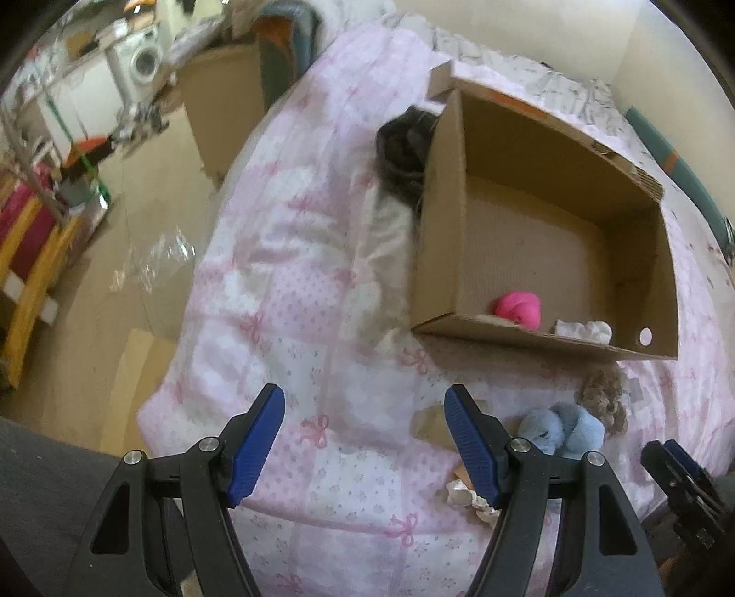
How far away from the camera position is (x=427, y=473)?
173 mm

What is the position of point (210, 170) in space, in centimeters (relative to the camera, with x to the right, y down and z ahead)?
(-55.8, -51.5, 82.2)

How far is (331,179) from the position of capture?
0.879 ft

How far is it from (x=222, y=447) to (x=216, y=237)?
26.4 cm

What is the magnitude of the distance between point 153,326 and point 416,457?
87.3 centimetres

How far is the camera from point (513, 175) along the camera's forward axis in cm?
24.4

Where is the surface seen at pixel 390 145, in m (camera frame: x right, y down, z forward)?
(0.029, -0.184, 0.272)

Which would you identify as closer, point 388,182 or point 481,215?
point 481,215

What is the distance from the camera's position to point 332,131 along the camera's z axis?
284 millimetres

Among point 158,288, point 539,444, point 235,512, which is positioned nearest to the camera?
point 235,512

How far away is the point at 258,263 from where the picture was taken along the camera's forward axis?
0.236 m

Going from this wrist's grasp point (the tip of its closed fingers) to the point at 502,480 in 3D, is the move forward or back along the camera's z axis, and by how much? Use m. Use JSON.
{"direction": "back", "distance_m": 0.071}

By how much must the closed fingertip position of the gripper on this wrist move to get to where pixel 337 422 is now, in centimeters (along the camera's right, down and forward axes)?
(-1.8, 4.0, 5.3)

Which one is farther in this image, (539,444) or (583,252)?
(583,252)

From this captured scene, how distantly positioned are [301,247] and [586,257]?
1.060 ft

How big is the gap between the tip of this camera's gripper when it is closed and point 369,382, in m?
0.064

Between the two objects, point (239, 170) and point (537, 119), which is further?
point (239, 170)

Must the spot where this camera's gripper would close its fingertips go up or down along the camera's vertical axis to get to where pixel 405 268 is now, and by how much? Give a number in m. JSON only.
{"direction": "up", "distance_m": 0.073}

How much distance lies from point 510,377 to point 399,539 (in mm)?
151

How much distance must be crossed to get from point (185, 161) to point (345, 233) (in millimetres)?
1308

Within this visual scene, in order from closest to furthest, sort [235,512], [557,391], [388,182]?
[235,512] < [557,391] < [388,182]

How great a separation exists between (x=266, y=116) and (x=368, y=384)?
41.1cm

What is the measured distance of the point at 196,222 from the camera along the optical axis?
0.869 metres

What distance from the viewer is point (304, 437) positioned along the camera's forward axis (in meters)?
0.177

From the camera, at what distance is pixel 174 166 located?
1.010m

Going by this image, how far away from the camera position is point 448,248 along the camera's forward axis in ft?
0.512

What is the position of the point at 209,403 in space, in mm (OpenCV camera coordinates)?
(-114, 67, 178)
